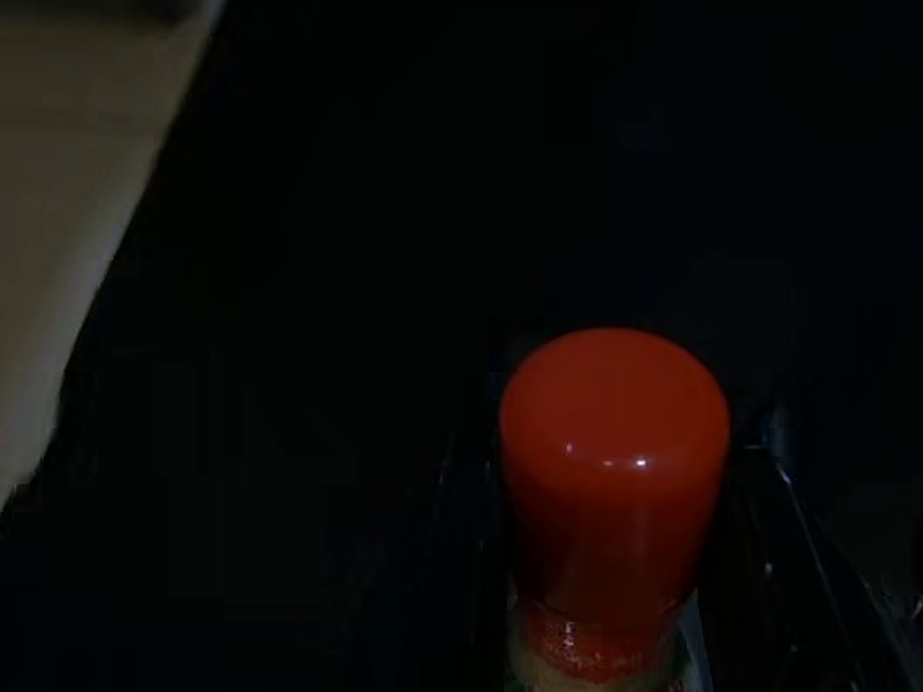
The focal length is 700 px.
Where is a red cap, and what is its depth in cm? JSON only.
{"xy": [612, 418], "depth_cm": 7.1}
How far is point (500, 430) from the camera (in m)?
0.074
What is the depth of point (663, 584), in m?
0.078
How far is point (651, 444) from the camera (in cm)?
6.9
